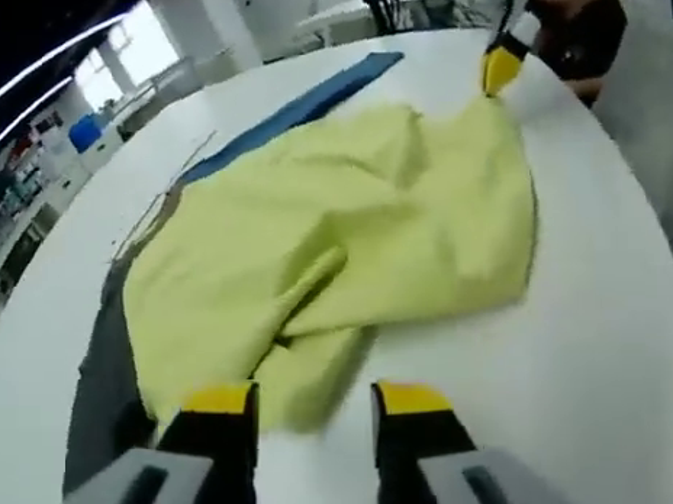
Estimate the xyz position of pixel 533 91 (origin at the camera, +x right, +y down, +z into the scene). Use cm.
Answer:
(25.4, -20.2, 29.1)

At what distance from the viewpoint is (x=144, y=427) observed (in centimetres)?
15.8

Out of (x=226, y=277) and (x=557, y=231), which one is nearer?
(x=557, y=231)

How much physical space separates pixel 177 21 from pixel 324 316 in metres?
4.843

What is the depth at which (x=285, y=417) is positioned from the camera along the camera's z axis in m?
0.143

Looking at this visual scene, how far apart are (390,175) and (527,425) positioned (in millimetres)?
197

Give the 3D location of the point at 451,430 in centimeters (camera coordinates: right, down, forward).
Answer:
(3.5, 5.3, 7.6)

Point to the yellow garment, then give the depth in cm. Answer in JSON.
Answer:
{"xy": [341, 235], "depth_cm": 20.0}

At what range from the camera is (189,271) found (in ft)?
0.791

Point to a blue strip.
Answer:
(312, 97)

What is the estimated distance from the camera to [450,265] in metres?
0.167

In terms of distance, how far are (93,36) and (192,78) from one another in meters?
4.584

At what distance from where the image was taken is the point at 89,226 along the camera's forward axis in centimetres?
44.9

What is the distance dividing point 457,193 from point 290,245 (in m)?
0.127

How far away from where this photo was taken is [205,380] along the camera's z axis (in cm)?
16.8

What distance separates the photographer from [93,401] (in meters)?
0.182

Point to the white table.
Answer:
(617,351)

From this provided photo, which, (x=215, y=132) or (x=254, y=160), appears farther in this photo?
(x=215, y=132)

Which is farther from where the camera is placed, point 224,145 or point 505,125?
point 224,145

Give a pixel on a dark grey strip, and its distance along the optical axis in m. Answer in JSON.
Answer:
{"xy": [97, 394], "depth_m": 0.186}

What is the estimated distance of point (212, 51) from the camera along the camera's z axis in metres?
3.332
